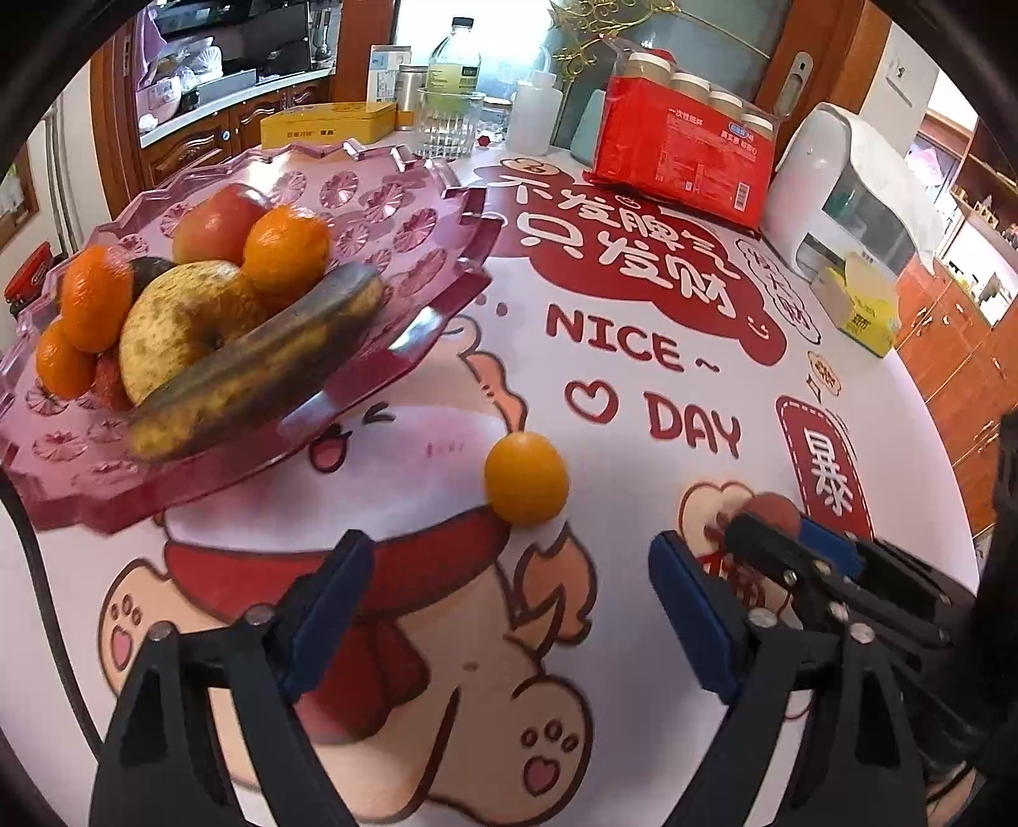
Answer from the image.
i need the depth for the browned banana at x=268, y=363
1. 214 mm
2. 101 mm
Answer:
2
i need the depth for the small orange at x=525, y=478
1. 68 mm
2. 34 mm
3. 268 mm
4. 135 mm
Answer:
4
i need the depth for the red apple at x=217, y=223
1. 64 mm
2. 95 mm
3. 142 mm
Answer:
3
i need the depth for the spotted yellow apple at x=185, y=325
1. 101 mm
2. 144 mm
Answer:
1
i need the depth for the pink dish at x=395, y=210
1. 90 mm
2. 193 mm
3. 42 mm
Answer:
2
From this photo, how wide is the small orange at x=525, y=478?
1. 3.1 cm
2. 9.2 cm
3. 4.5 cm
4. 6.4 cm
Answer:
1
